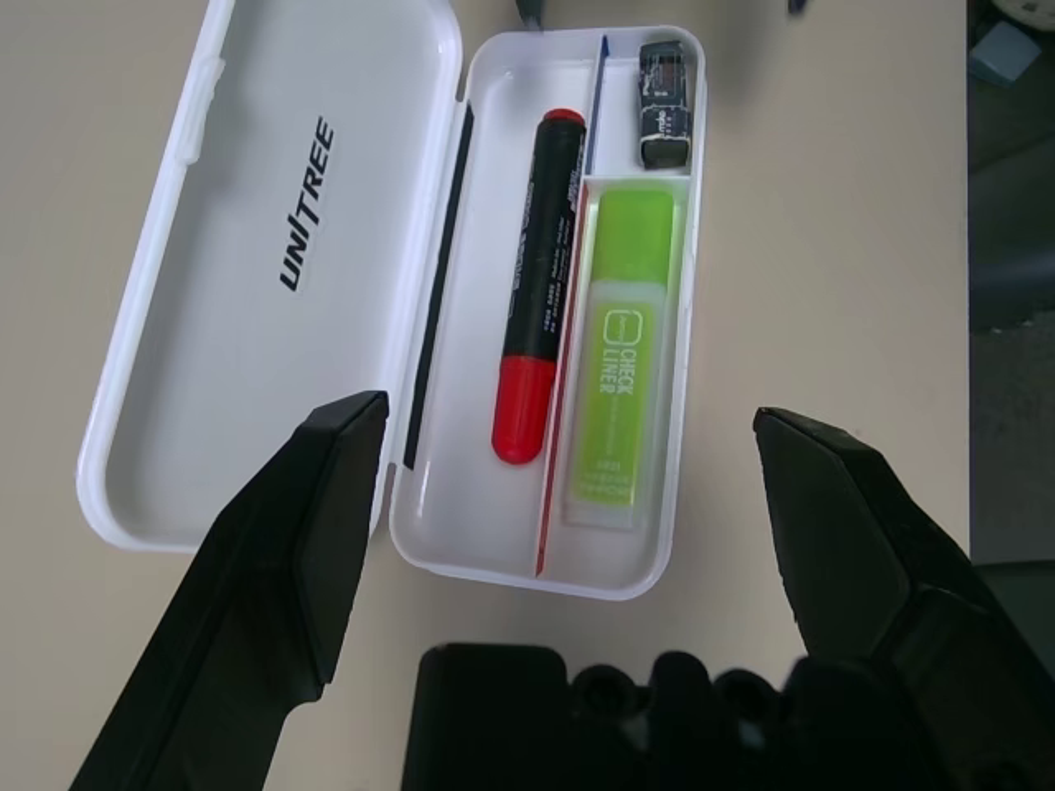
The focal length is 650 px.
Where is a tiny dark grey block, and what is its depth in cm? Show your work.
Position in the image: (663, 102)
Edges: (662, 41), (665, 168)
Apparent span = √((665 − 662)² + (168 − 41)²) = 127 px
True span ≈ 4.6 cm
Depth = focal length × true span / apparent span = 650 × 4.6 / 127 = 23.5 cm
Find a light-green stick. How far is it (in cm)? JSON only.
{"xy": [625, 353], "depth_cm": 20.3}
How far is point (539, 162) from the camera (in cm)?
22.6
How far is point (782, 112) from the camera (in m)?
0.229
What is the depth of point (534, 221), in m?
0.219
